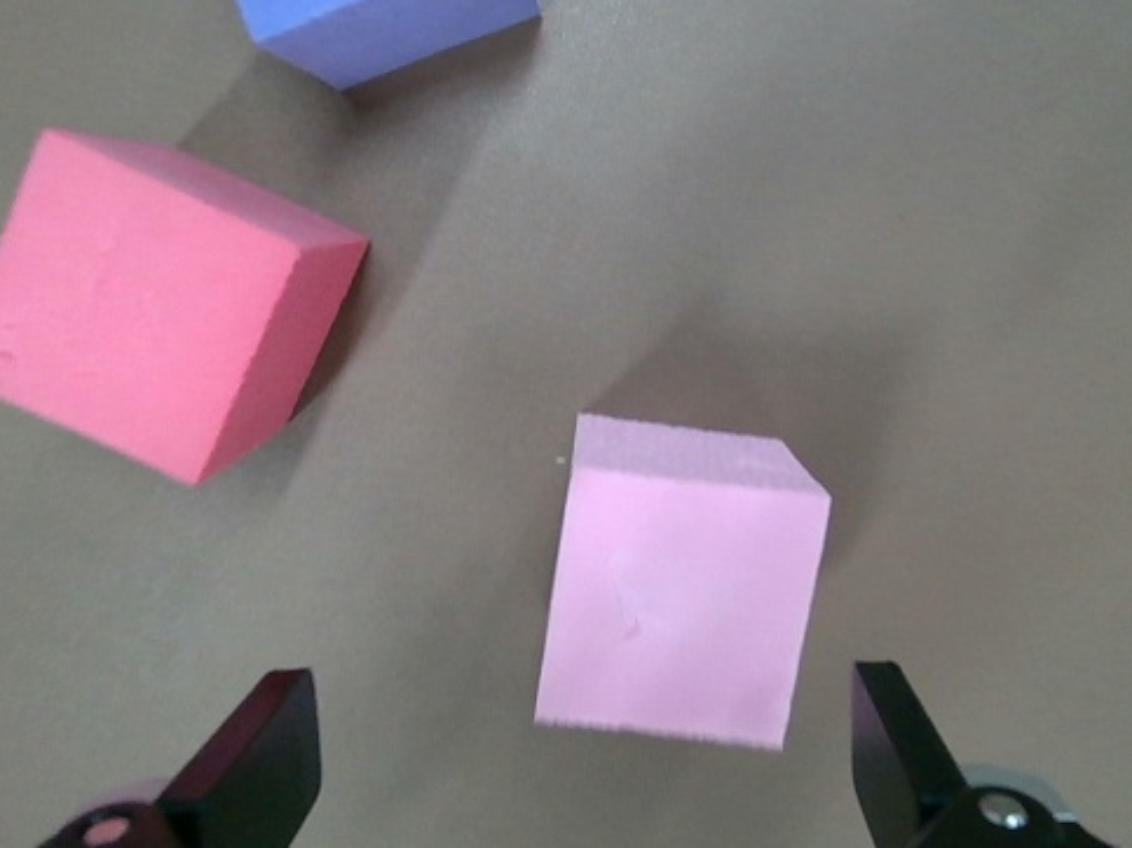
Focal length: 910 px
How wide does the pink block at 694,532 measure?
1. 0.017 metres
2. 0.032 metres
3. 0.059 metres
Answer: 3
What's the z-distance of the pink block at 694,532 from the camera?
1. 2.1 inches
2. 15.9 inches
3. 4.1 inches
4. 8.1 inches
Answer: 4
